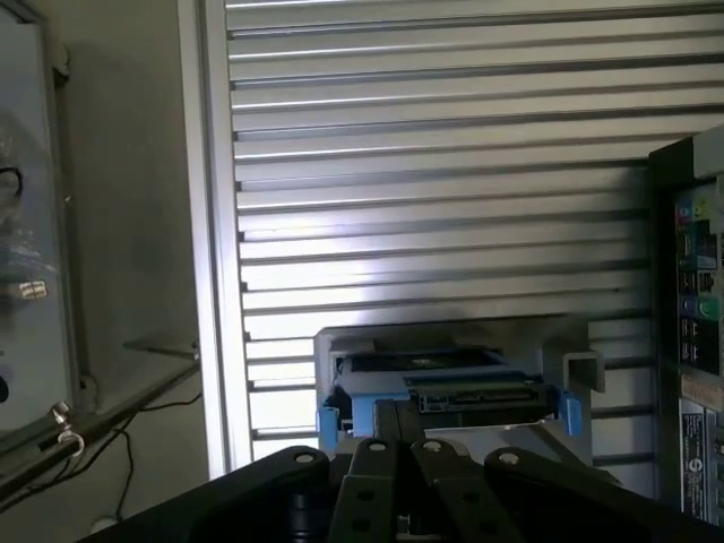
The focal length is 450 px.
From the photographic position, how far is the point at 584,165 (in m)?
0.348

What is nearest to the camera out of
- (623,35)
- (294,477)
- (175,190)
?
(294,477)

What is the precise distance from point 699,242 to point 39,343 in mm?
1249

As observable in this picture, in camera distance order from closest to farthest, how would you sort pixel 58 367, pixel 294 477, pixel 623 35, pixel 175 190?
pixel 294 477, pixel 623 35, pixel 58 367, pixel 175 190

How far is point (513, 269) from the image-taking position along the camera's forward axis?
351 mm

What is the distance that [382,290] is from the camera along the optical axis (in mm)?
352

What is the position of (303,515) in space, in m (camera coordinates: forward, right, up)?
(0.097, -0.013, -0.052)

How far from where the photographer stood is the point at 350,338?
1.135 feet

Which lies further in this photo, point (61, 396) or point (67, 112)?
point (67, 112)

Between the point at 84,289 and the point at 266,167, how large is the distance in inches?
42.27

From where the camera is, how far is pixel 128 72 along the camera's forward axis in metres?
1.176

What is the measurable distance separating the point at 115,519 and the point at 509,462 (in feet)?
4.718

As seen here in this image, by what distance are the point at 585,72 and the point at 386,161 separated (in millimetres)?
171

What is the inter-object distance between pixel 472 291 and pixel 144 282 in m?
1.063

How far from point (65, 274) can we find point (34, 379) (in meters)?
0.257

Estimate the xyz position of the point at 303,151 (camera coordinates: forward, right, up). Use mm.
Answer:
(352, -46, 99)

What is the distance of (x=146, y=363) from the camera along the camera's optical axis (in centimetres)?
118.5

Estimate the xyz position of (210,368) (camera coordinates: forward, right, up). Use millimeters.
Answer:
(355, -120, -73)

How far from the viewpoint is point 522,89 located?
1.138ft

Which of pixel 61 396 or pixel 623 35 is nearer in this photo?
pixel 623 35

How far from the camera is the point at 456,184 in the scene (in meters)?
0.350

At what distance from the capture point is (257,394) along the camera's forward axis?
0.355m
